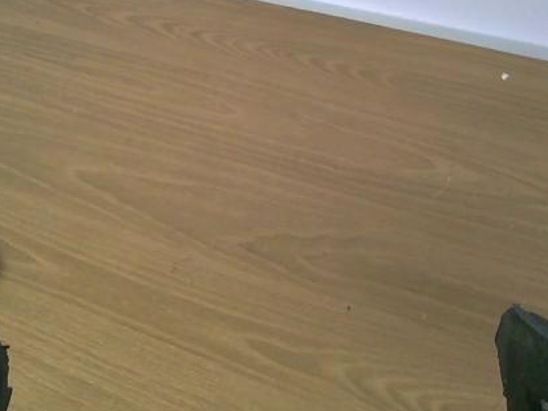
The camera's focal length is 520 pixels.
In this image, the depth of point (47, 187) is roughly 363 millimeters.
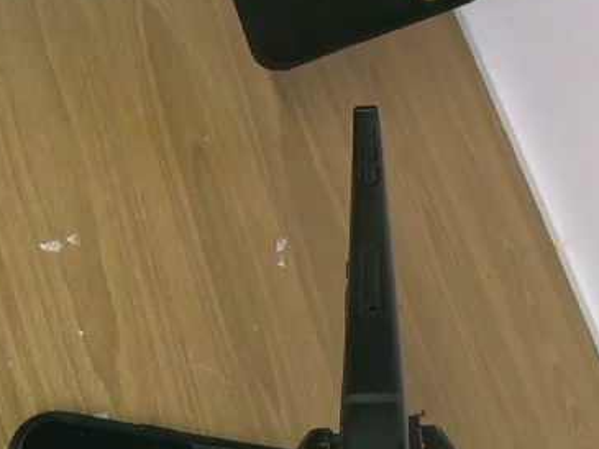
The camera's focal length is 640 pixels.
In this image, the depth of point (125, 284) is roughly 328 millimeters.
